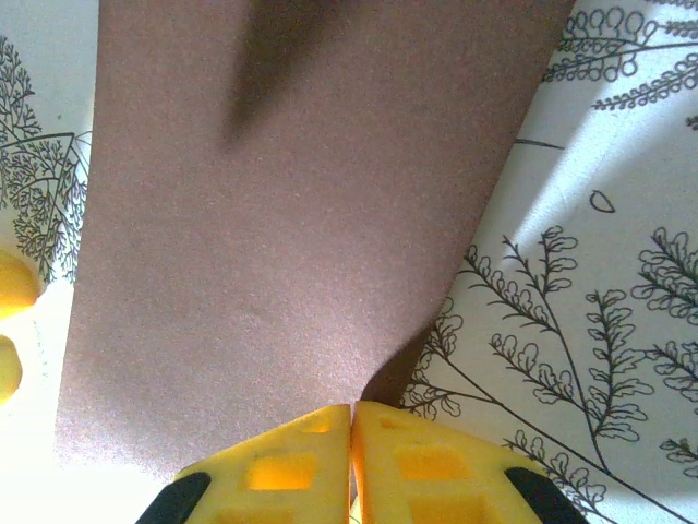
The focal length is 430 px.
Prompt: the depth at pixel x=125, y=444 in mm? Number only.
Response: 132

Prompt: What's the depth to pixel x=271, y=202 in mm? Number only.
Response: 90

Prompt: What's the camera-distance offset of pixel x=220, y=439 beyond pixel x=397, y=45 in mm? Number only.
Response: 41

